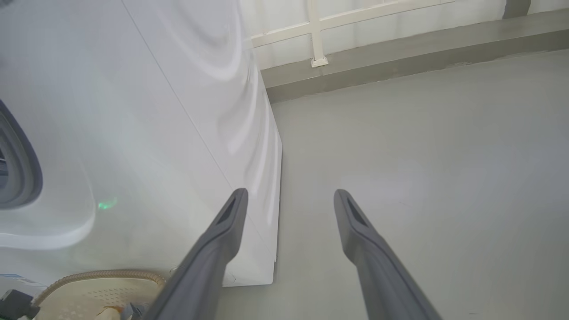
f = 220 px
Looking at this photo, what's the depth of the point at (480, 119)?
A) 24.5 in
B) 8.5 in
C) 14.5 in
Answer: A
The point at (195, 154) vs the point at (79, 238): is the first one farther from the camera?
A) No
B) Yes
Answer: A
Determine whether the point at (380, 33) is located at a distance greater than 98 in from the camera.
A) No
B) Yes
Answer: A
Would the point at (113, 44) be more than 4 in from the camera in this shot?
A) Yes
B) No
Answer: A
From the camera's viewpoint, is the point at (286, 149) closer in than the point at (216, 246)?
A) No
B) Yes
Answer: A
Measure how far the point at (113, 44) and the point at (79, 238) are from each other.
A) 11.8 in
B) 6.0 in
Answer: A
